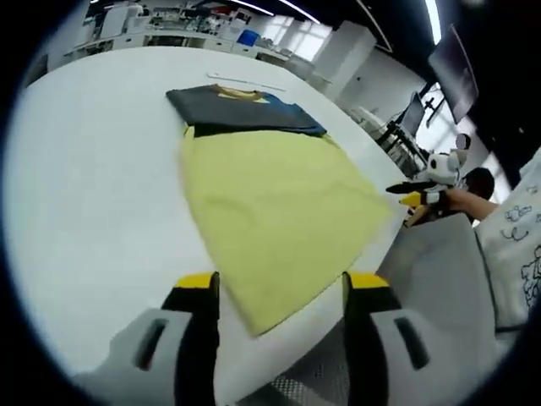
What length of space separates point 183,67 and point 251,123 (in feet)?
1.267

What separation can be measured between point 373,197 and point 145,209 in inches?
15.43

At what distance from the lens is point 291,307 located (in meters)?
0.139

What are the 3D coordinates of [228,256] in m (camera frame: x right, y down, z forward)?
(-0.044, 0.050, 0.146)

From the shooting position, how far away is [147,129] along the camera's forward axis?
18.4 cm

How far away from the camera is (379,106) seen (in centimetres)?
377.9

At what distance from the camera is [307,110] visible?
51.8 cm

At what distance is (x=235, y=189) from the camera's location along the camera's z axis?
19.5cm

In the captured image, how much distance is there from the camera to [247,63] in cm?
69.5

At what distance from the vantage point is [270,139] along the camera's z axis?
0.293 meters

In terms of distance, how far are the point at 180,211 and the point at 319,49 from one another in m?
5.974

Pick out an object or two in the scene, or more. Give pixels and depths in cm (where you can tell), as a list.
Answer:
- yellow garment (270,203): 20.6 cm
- white bench (92,186)

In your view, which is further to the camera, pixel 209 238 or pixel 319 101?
pixel 319 101

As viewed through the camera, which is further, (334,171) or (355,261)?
(334,171)

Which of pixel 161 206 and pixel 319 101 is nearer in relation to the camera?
pixel 161 206

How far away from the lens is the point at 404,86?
10.258 feet

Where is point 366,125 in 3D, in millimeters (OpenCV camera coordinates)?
(1252, -1046, 2174)

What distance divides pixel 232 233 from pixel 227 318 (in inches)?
3.09
